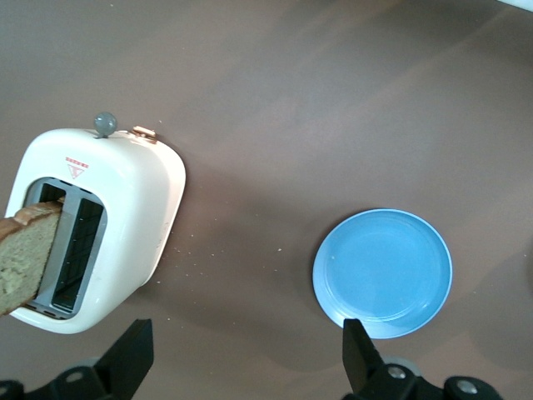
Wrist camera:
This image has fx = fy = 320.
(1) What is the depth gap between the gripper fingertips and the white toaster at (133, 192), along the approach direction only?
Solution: 171mm
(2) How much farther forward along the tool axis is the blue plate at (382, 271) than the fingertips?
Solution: 319mm
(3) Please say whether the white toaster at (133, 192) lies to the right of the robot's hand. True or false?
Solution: False
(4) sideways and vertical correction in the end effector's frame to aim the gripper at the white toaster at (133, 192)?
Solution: 129mm to the left, 59mm up
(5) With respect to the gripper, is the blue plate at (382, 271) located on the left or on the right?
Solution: Right
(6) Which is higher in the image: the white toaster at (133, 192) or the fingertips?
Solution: The white toaster at (133, 192)
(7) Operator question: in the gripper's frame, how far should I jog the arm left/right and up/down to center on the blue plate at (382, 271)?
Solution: 181mm to the right, 68mm down
